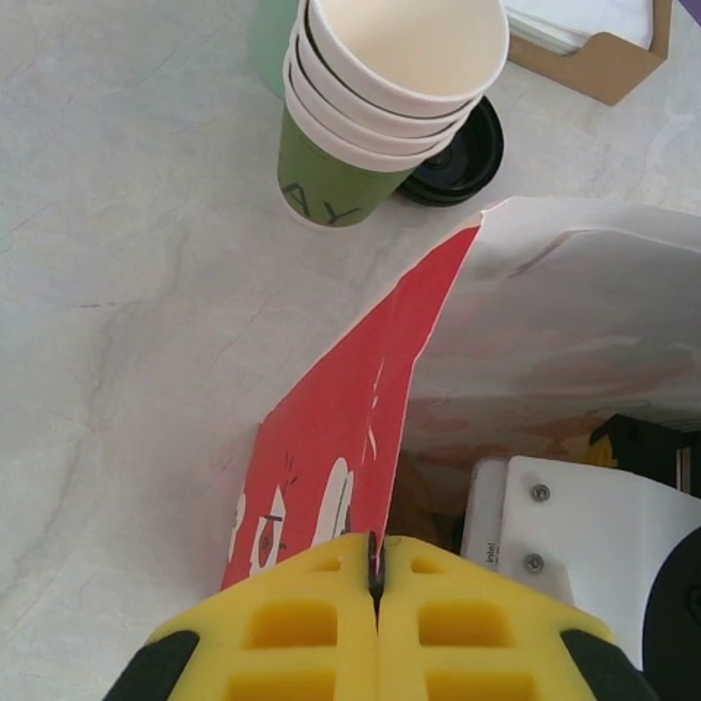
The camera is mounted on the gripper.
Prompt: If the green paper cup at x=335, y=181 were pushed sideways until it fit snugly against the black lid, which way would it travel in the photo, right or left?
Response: Right

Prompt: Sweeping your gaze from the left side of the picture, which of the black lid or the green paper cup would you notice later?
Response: The black lid

